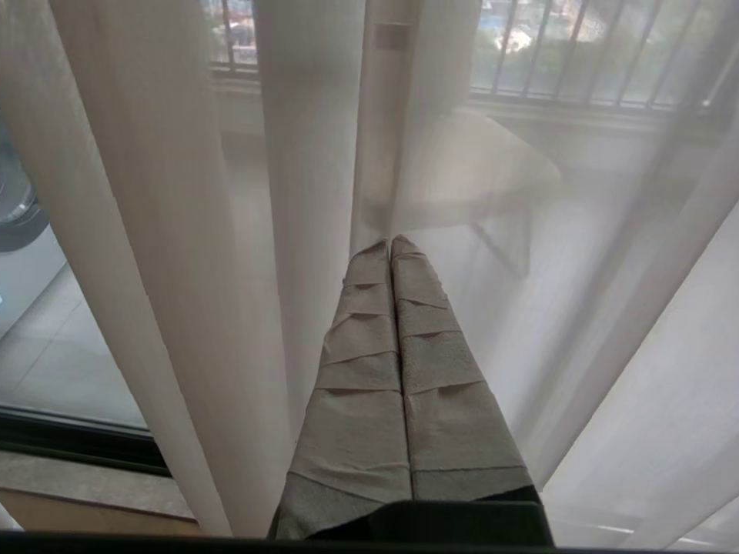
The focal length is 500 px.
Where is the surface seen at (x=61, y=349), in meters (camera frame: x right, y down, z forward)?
(-0.890, 0.212, 1.378)

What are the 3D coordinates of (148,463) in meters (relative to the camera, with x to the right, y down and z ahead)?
(-0.513, 0.436, 1.116)

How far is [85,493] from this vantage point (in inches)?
42.04

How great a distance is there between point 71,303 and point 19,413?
0.43 meters

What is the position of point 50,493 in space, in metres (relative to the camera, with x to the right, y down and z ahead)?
(-0.720, 0.489, 1.065)

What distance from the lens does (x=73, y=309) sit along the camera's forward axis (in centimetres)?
147.2

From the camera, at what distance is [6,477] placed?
3.548 ft

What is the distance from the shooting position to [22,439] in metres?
1.13

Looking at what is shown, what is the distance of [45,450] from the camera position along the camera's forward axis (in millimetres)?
1122

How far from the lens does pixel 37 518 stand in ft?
3.34

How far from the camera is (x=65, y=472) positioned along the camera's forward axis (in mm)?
1098

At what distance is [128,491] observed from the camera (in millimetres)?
1074

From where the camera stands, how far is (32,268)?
4.649 feet
